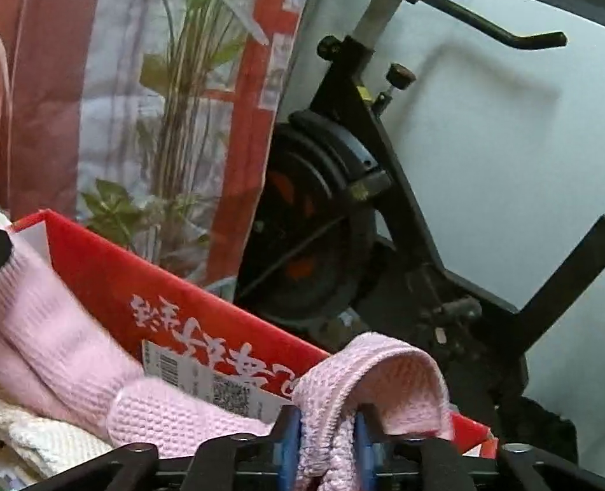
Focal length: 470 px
Which of the two, the spot at pixel (258, 88) or the spot at pixel (467, 130), is further from the camera? The spot at pixel (467, 130)
How far does the spot at pixel (107, 383) lie from the point of view of this shot in millimeters? 183 mm
What's the distance to the spot at pixel (221, 309) from the camera position in millimeters? 243 mm
What's the distance from my viewpoint to the spot at pixel (294, 350) in millimeters? 230 mm
